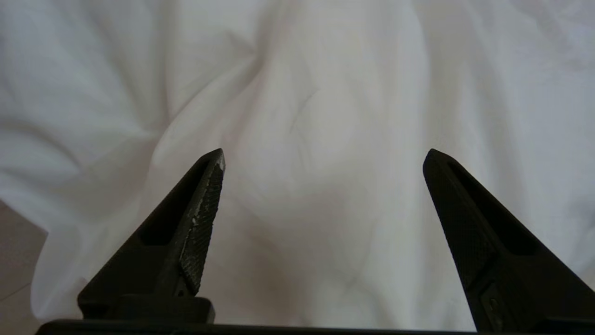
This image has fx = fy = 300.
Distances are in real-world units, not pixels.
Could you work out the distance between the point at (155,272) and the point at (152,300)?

0.9 centimeters

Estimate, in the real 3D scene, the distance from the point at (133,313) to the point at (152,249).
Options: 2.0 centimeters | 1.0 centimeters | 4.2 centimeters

2.0 centimeters

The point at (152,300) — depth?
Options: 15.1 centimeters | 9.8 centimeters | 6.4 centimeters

6.4 centimeters

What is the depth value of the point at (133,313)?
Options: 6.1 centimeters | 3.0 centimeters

6.1 centimeters

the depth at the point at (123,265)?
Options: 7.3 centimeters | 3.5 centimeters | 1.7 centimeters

7.3 centimeters

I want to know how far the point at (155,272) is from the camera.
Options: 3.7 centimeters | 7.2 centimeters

7.2 centimeters

